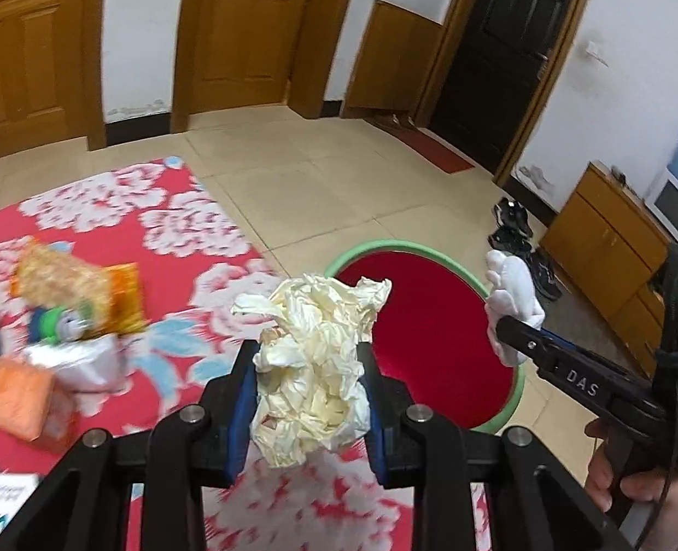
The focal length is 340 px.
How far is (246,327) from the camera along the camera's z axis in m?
0.25

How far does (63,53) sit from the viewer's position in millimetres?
900

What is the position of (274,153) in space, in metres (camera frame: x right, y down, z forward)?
(-0.314, -0.607, 1.576)

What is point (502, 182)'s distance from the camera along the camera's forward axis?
2.14m

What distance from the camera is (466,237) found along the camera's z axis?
1.52 metres

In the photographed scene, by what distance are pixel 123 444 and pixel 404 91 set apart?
272.1cm

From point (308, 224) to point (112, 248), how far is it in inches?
40.39

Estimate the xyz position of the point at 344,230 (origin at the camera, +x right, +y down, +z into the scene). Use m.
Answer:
(0.023, -0.175, 1.292)

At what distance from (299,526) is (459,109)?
2.78 m

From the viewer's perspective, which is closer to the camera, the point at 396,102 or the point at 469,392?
the point at 469,392

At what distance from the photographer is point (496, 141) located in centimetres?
217.8

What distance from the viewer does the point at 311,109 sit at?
1.99 metres

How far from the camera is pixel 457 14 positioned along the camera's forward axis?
1.84 meters

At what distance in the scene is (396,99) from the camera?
2314mm

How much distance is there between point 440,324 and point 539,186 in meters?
2.04

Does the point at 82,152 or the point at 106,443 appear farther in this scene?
the point at 82,152

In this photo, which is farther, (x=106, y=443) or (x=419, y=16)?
(x=419, y=16)

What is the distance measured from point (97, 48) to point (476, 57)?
8.117 ft

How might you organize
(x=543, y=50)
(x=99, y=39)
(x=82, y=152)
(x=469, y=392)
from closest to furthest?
(x=469, y=392) < (x=99, y=39) < (x=82, y=152) < (x=543, y=50)

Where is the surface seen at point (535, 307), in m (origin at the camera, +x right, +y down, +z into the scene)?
(0.142, 0.024, 0.212)

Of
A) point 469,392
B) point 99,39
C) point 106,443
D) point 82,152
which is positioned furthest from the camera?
point 82,152

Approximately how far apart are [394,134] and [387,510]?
7.746 feet

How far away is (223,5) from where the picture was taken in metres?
1.30
